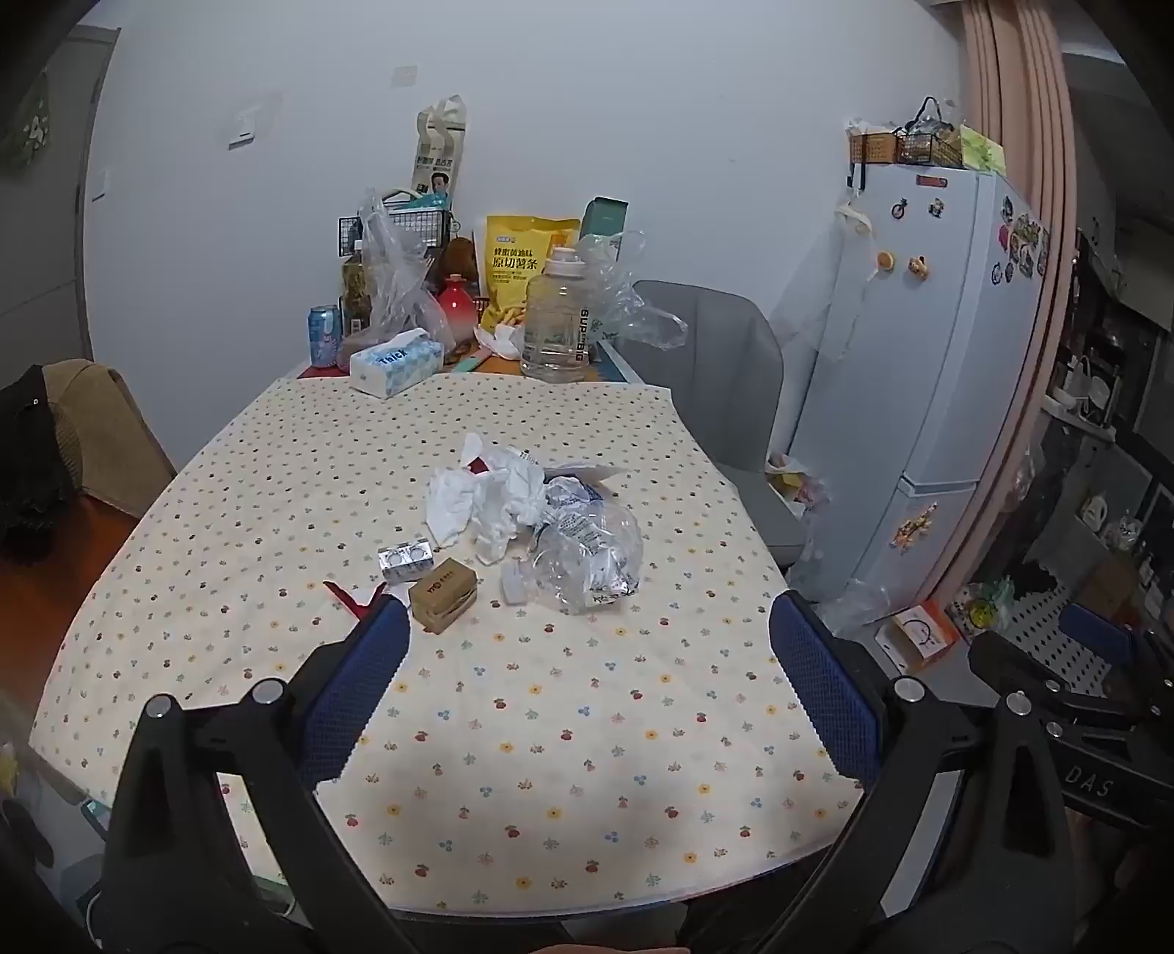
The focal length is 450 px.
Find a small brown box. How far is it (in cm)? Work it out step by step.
Location: (446, 591)
Edges: (426, 575), (462, 612)
Apparent size = sqrt((462 - 426)^2 + (612 - 575)^2) = 52 px
True size: about 3.6 cm
Distance from the camera = focal length * true size / apparent size = 450 * 3.6 / 52 = 31.2 cm
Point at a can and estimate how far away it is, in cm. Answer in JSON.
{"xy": [323, 319], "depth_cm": 69.1}
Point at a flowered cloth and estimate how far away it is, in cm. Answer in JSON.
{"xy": [544, 759], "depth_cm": 22.8}
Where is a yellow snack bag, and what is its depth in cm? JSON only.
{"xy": [519, 243], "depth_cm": 86.6}
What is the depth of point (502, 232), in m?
0.86
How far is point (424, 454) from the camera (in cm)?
50.9
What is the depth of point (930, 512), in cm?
103.6
